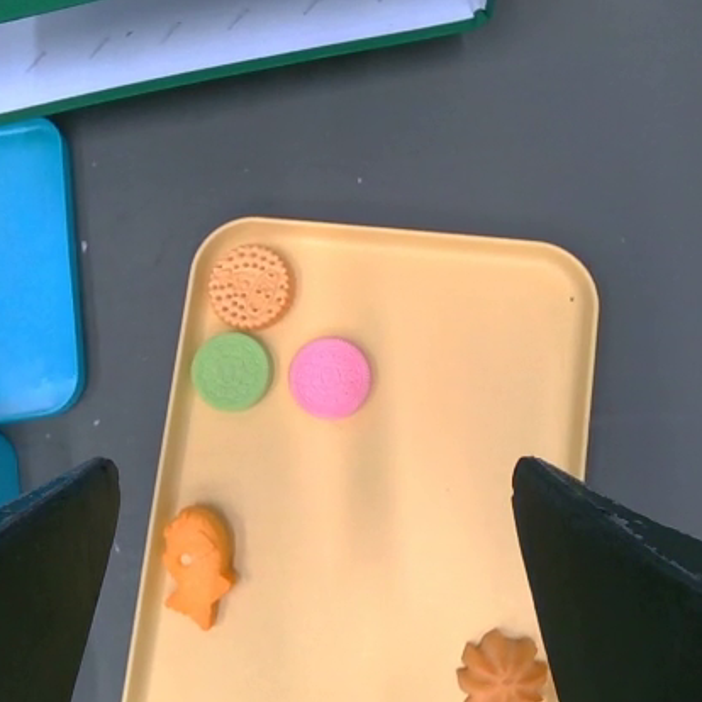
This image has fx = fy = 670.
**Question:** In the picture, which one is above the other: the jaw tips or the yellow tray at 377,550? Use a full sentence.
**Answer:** The jaw tips appear above the yellow tray at 377,550 in the picture.

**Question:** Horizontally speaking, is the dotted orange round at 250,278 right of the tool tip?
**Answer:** No

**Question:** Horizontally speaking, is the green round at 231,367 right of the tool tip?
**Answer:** No

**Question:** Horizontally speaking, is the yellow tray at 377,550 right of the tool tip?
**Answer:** Yes

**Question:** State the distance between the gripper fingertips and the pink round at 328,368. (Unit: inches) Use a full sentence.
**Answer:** Measured from the fingertips, the pink round at 328,368 is 8 in away.

